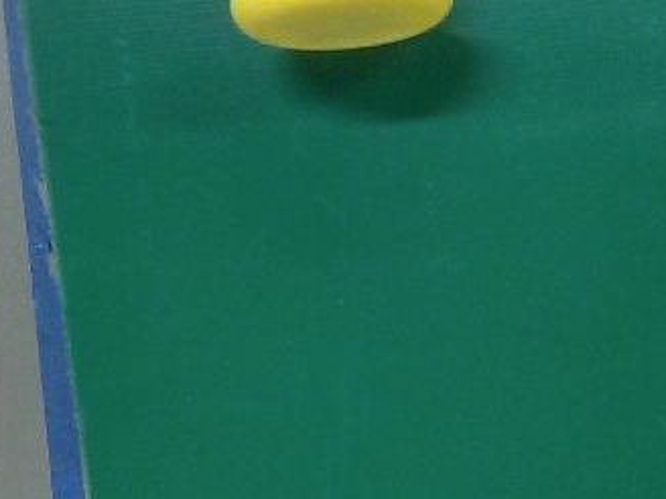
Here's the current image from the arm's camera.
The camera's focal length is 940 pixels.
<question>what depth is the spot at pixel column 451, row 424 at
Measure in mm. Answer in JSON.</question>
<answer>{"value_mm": 186}</answer>
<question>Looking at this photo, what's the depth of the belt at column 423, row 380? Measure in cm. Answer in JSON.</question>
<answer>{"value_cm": 18.6}</answer>
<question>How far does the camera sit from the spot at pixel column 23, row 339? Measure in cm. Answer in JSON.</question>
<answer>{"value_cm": 27.8}</answer>
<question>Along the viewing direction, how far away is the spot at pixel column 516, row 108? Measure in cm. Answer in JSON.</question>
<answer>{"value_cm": 17.8}</answer>
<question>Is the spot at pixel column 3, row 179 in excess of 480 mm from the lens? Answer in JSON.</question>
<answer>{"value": false}</answer>
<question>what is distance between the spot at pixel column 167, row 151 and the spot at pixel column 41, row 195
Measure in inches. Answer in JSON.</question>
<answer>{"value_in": 3.8}</answer>
